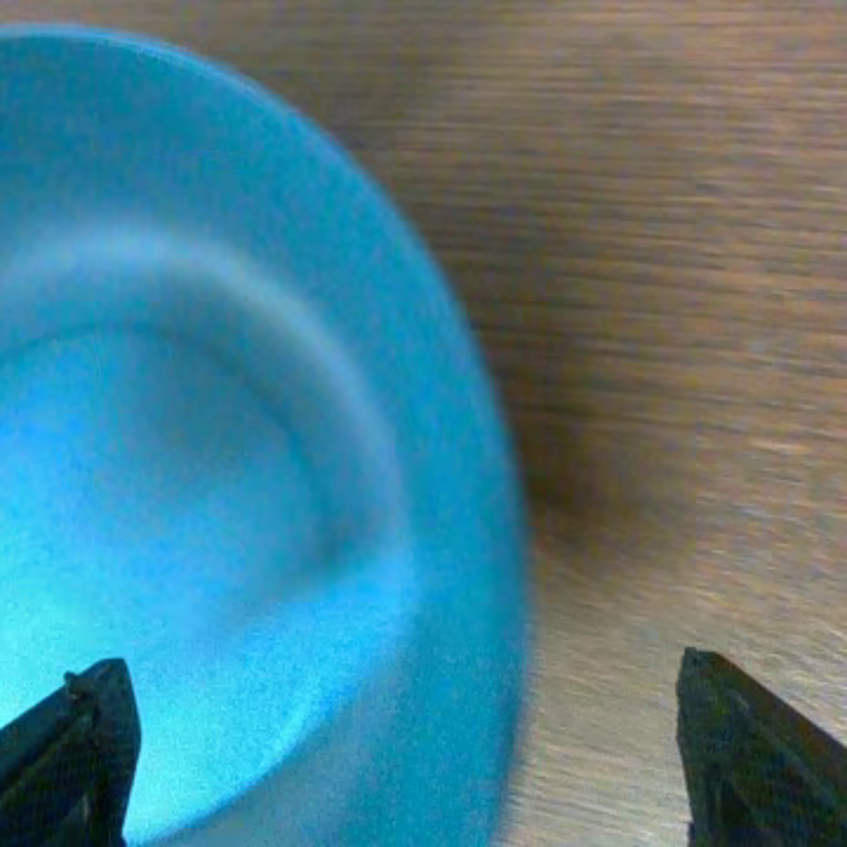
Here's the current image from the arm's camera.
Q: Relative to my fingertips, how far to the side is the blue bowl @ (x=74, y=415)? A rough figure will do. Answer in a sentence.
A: Seen from the wrist camera, the blue bowl @ (x=74, y=415) is offset from the fingertips by 7 centimeters left.
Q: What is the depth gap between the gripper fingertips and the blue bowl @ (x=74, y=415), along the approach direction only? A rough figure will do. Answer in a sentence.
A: The along-axis distance from the fingertips to the blue bowl @ (x=74, y=415) works out to 9 centimeters.
